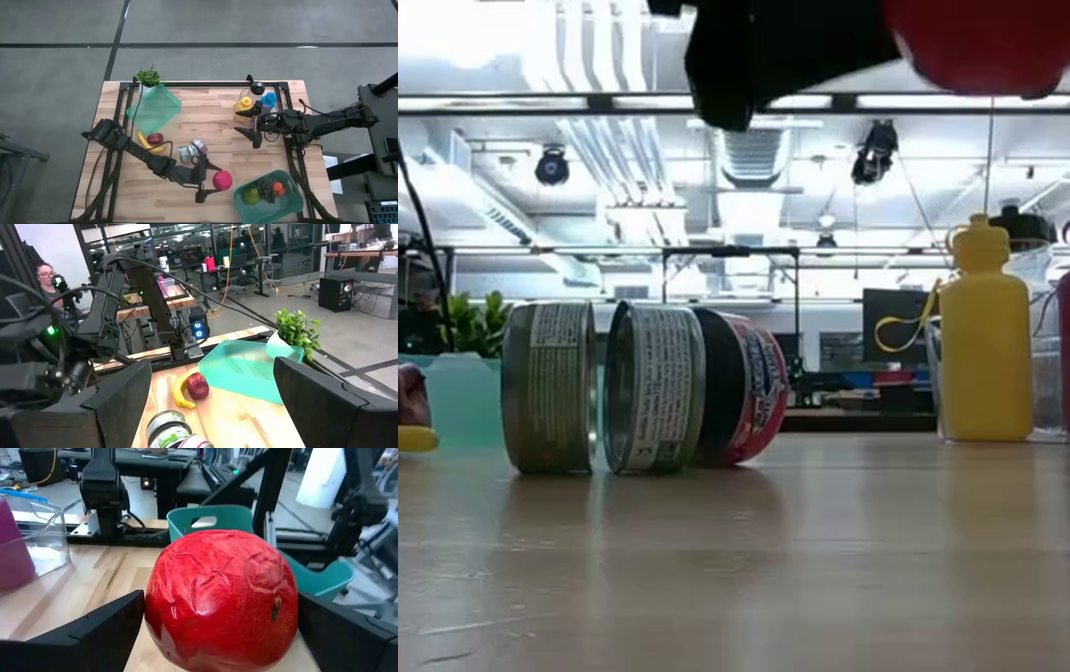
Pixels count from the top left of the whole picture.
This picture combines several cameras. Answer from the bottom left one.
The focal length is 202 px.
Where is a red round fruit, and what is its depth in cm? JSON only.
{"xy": [224, 597], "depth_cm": 7.7}
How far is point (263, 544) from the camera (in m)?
0.097
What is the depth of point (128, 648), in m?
0.089
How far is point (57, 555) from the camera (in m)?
0.381
